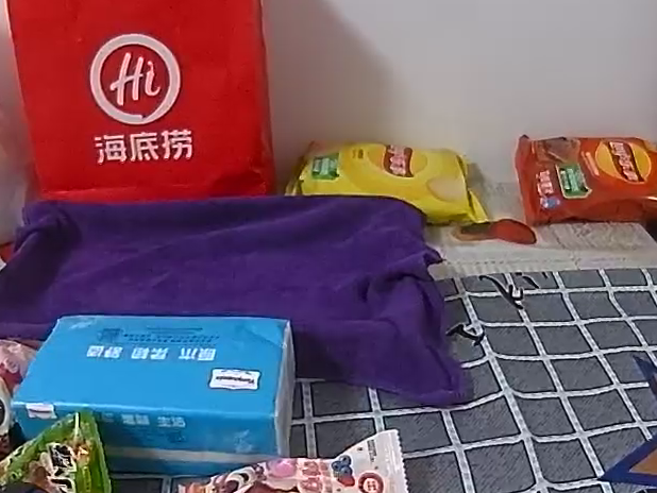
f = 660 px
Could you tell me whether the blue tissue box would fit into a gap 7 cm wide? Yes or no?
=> no
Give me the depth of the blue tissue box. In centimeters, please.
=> 34.0
